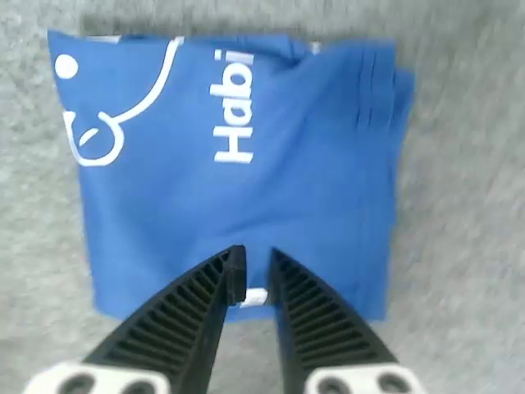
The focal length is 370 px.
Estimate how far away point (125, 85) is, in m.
0.18
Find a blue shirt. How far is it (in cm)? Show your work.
Pixel: (239, 164)
Edges: (79, 174), (394, 180)
Size in pixels = √((394 − 79)² + (180 − 174)²) = 315 px
True size ≈ 17.1 cm
Depth = focal length × true size ÷ size in pixels = 370 × 17.1 ÷ 315 = 20.1 cm
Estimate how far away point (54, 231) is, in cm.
22.5
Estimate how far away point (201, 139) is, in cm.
19.0
